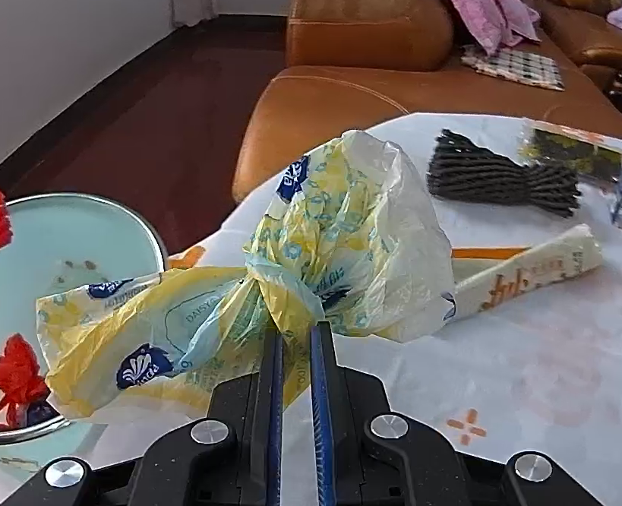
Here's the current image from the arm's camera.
i need the depth for the spot at 211,251
Answer: 28.5 centimetres
Compute the depth of the spot at 66,14 in camera coordinates.
Answer: 141.7 centimetres
Give me the direct distance from the spot at 407,42 to the spot at 423,456.
Answer: 121.0 centimetres
What's the depth to the spot at 407,42?
Answer: 110.9 centimetres
Estimate, in the real 3D scene, the distance from the spot at 427,41 to the spot at 528,43.
Answer: 65.2 centimetres
